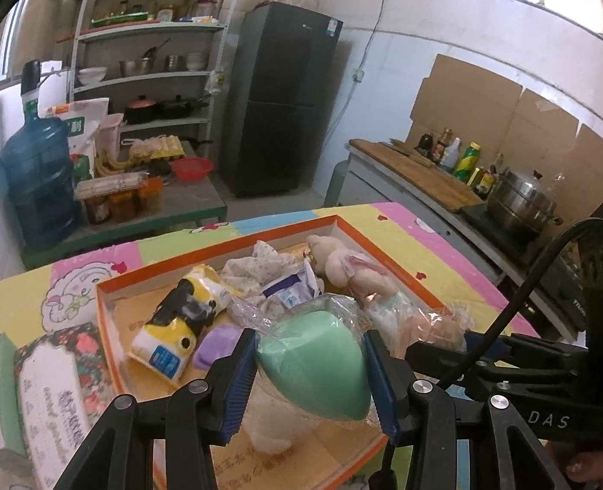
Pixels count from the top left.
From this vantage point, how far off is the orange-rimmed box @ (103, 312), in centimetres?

Roughly 17.7 centimetres.

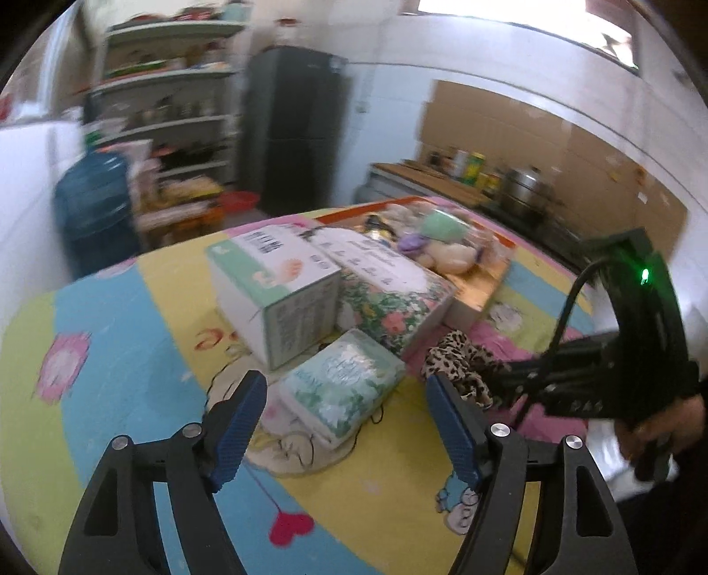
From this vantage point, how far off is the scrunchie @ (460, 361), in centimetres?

Roughly 18.9 centimetres.

